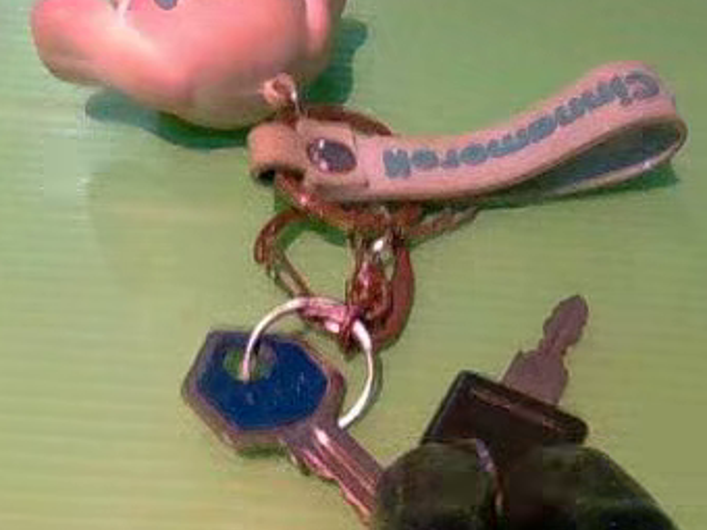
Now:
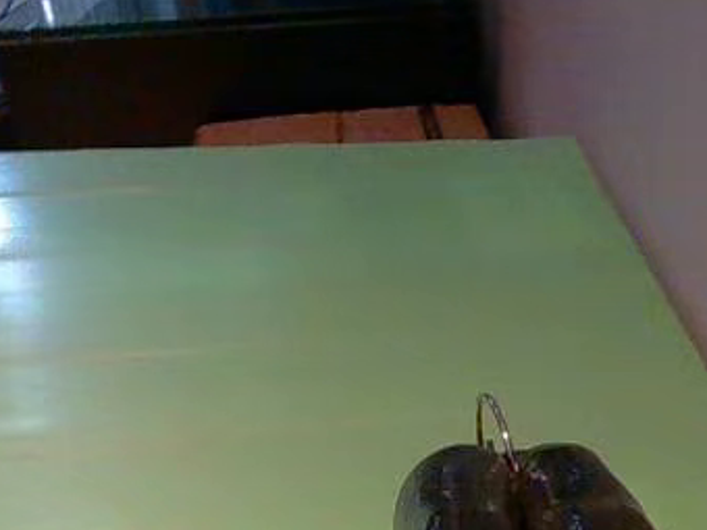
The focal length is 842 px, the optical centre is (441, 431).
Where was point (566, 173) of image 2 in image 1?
out of view
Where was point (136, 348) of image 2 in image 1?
out of view
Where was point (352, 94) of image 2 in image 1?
out of view
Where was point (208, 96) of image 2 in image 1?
out of view
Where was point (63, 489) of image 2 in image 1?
out of view
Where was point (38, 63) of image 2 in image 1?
out of view
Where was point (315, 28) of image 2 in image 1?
out of view
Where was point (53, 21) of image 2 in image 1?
out of view
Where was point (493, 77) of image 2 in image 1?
out of view
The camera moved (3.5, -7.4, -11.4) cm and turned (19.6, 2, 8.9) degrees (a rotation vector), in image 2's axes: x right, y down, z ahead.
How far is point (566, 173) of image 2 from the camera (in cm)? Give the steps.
Match in image 1: out of view, so can't triangulate
Depth: about 56.4 cm
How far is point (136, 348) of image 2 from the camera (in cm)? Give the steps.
Match in image 1: out of view, so can't triangulate
Depth: about 41.0 cm
